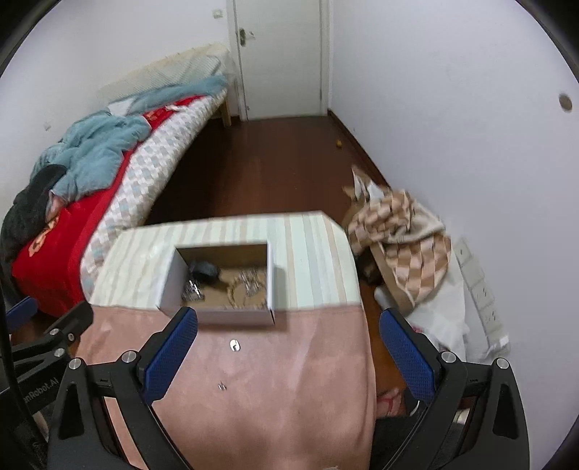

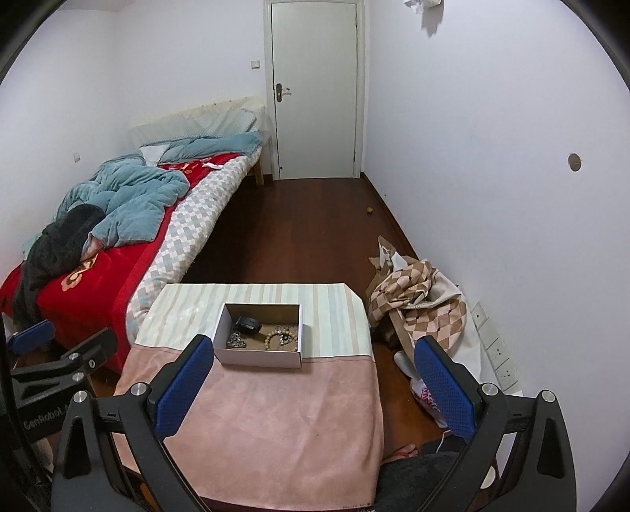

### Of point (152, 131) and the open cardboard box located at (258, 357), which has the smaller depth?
open cardboard box located at (258, 357)

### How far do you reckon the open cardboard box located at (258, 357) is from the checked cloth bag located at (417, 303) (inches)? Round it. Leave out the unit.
25

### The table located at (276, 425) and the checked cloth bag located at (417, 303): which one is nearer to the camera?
table

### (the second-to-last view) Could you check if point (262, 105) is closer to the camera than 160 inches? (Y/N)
Y

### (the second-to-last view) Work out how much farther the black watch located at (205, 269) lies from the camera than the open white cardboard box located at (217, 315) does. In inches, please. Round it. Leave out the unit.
2

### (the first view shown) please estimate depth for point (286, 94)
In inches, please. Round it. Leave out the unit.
74

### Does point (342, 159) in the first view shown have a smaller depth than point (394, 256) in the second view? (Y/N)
N

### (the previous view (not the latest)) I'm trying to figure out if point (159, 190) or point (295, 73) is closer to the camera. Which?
point (159, 190)

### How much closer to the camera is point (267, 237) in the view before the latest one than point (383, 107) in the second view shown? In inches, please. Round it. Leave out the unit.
42

